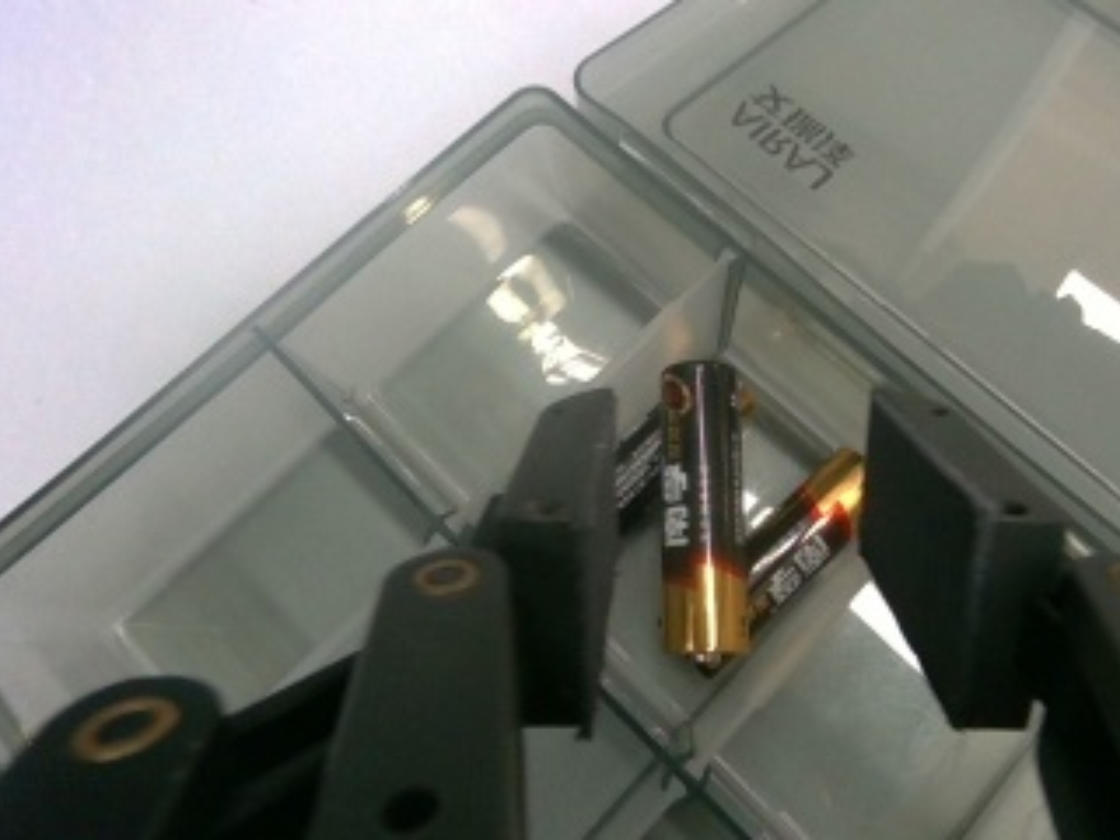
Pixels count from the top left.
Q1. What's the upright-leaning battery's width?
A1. It's about 0.5 in across.

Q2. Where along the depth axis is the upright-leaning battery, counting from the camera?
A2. Looks like 5.2 in.

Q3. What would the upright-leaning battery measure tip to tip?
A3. That's around 2.1 in.

